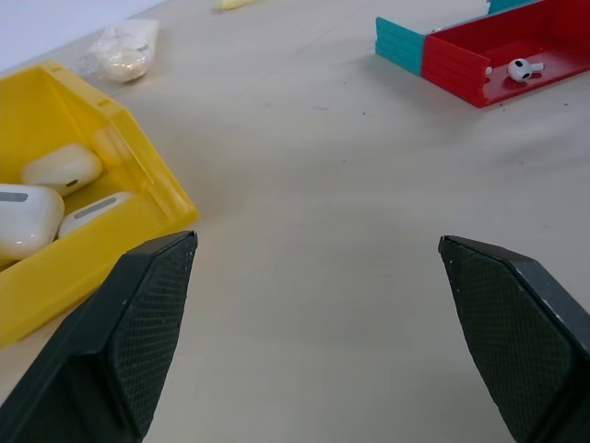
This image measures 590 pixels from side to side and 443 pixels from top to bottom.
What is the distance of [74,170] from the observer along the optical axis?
26.5 centimetres

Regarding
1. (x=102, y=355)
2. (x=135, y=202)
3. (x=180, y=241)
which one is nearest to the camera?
(x=102, y=355)

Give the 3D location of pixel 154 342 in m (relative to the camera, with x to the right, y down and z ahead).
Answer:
(-0.027, 0.023, 0.071)

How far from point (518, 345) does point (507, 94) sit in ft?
0.851

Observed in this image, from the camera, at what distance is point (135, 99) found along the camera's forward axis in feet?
1.305

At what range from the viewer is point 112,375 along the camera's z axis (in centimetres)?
5.7

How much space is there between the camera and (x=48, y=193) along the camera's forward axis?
0.237 m

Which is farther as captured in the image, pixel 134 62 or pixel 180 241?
pixel 134 62

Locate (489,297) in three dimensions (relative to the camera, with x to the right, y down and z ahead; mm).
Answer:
(42, 16, 78)

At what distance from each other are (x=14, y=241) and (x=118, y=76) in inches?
10.39

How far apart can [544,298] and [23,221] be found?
0.262 metres

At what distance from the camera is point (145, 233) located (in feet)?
0.641

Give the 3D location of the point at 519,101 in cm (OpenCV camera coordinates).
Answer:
(16.7, -9.0, 26.6)

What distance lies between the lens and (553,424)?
0.199ft

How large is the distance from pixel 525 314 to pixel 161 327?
2.77 inches

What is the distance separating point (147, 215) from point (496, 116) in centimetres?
24.4

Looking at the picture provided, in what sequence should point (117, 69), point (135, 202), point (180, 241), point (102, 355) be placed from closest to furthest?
point (102, 355) → point (180, 241) → point (135, 202) → point (117, 69)

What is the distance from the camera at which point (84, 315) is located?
6.0 cm

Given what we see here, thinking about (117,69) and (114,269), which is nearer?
(114,269)

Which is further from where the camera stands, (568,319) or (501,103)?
(501,103)

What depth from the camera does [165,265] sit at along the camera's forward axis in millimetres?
78

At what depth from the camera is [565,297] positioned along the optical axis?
6.5 cm
